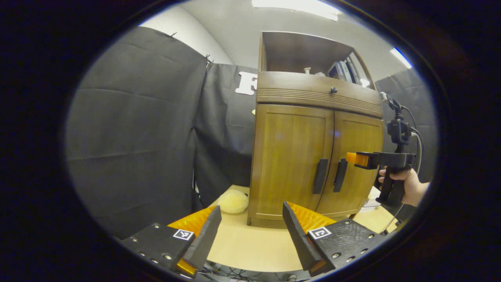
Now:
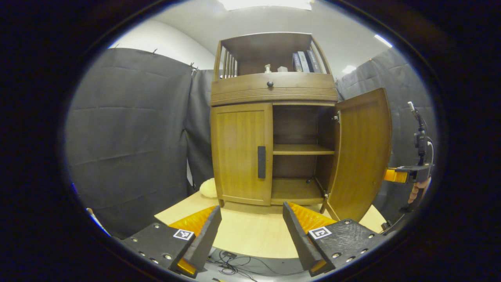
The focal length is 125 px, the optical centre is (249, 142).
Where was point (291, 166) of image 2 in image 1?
hidden
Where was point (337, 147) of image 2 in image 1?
hidden
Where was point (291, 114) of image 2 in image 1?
hidden
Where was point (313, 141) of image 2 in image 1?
hidden
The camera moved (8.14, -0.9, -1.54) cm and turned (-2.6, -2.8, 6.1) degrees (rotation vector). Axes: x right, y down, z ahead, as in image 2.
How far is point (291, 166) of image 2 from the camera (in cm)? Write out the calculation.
Same point in image 1: hidden, so can't triangulate
Estimated depth ≈ 84.4 cm
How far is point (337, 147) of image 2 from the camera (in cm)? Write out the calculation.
Same point in image 1: hidden, so can't triangulate
Estimated depth ≈ 41.7 cm
